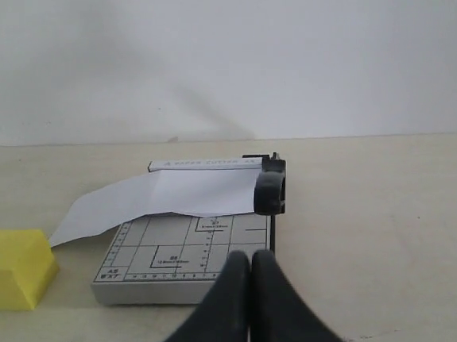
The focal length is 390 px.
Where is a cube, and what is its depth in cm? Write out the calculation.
Position in the image: (23, 265)
Endpoints: (29, 229), (29, 310)
Span in pixels = 310 − 229 = 81 px
Real span ≈ 8.6 cm
Depth = focal length × real span / span in pixels = 390 × 8.6 / 81 = 41.4 cm
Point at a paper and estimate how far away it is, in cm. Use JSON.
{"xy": [159, 198], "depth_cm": 50.4}
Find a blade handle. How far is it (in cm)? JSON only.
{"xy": [269, 186], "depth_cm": 25.5}
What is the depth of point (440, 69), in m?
0.612
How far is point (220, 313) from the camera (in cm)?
8.2
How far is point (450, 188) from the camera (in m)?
0.546
